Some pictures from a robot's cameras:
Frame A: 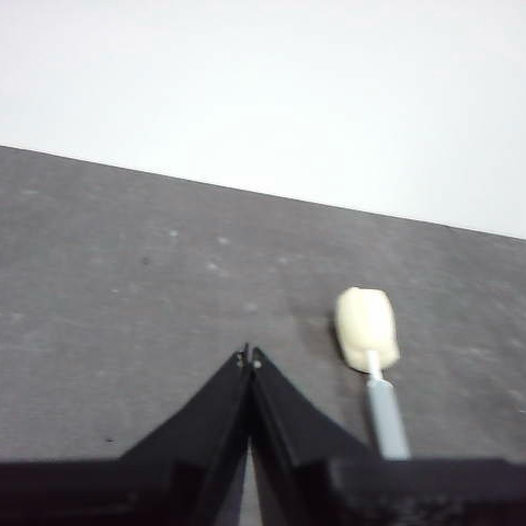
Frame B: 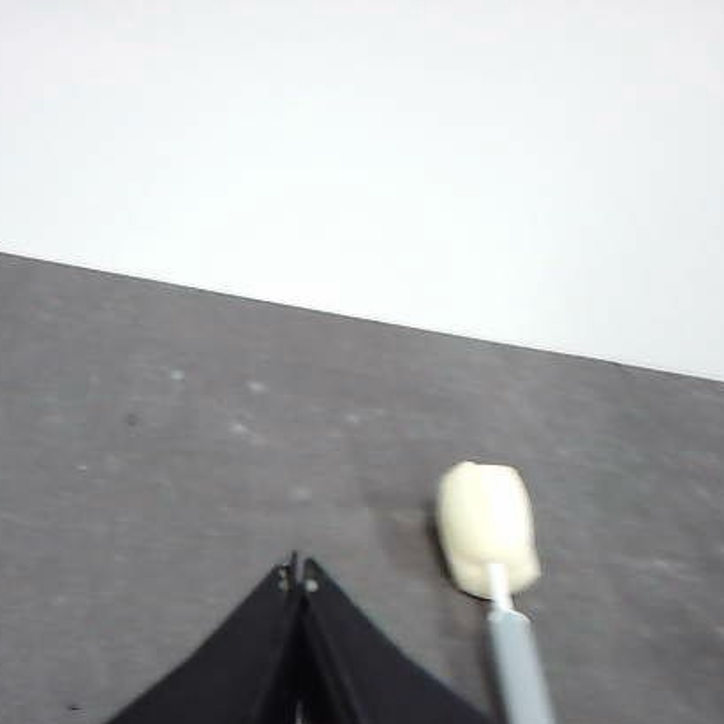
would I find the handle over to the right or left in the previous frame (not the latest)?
right
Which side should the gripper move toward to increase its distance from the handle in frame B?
left
